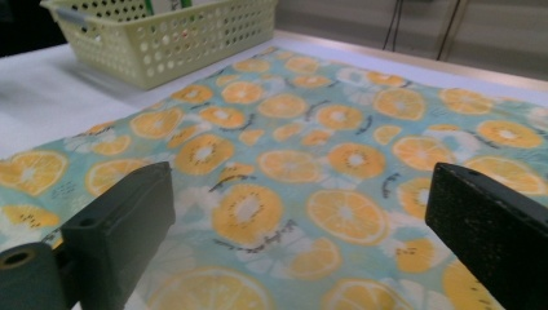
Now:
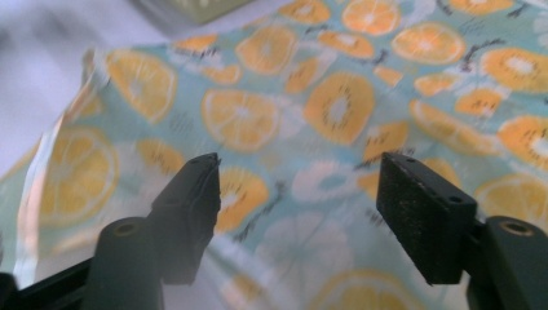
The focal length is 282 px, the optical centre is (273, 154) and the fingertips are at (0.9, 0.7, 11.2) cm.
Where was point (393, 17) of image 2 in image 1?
[258, 92]
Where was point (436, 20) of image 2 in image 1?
[286, 91]
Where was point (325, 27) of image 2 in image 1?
[207, 104]
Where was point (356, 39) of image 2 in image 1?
[229, 113]
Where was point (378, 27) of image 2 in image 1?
[248, 98]
